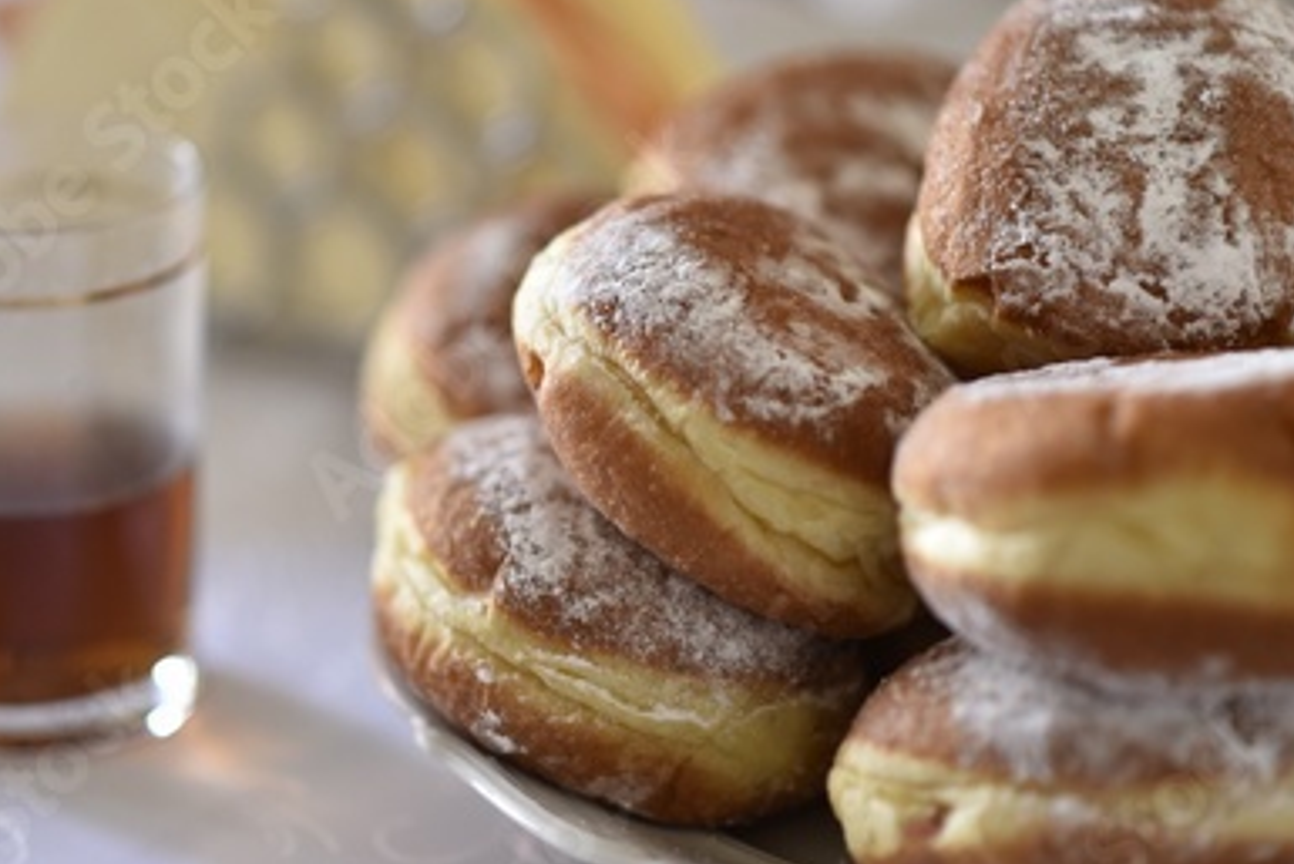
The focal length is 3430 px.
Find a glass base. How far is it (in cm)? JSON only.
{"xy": [42, 721], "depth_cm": 59.3}
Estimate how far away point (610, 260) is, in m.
0.526
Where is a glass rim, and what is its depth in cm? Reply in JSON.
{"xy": [18, 213], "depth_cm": 63.6}
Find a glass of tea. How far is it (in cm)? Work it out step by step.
Location: (25, 428)
Opposite edges: (18, 132), (31, 744)
Size in the image = √((31 − 18)² + (744 − 132)²) = 612 px
Real size ≈ 10.6 cm
Depth = focal length × real size ÷ size in the image = 3430 × 10.6 ÷ 612 = 59.4 cm
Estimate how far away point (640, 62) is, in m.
0.781
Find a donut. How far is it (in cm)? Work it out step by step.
Location: (593, 643)
Opposite edges: (381, 505), (821, 791)
Size in the image = √((821 − 381)² + (791 − 505)²) = 525 px
Real size ≈ 8.0 cm
Depth = focal length × real size ÷ size in the image = 3430 × 8.0 ÷ 525 = 52.3 cm
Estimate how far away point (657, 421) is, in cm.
51.1
